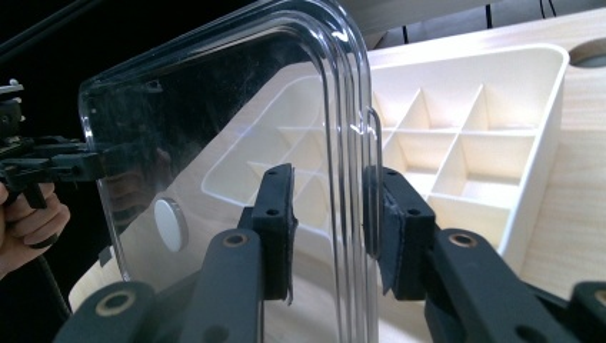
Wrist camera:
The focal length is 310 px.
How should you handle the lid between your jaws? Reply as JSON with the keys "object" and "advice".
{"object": "lid", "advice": "Grip the rim firmly but gently, and avoid bending or twisting it so it doesn't crack."}

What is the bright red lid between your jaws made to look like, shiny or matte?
Shiny, but it's clear, not red.

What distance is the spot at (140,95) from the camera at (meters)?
0.23

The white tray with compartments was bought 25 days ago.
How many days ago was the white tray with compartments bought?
It was bought 25 days ago.

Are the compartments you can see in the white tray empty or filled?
The compartments I can see in the white tray look empty.

